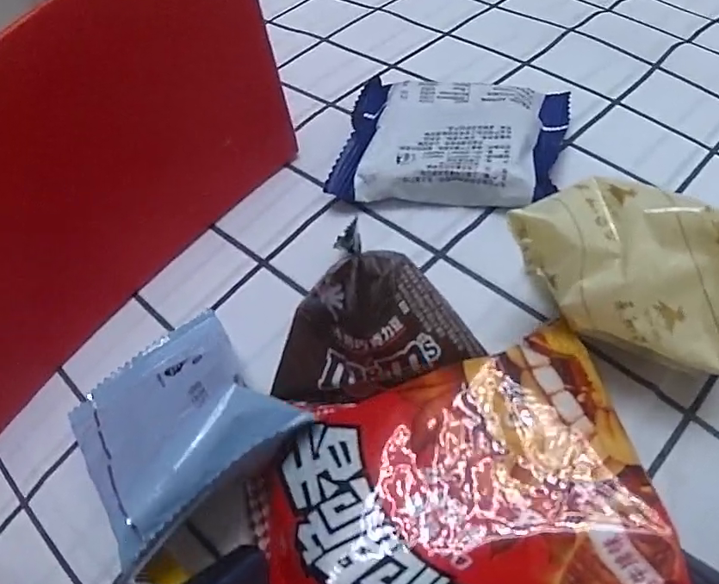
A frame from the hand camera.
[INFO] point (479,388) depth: 13.2 cm
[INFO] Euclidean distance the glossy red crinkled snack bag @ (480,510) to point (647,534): 3.3 cm
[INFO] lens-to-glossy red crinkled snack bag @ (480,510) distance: 11.6 cm
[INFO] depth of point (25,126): 16.3 cm
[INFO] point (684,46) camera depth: 27.5 cm
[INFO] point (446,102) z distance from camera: 23.5 cm
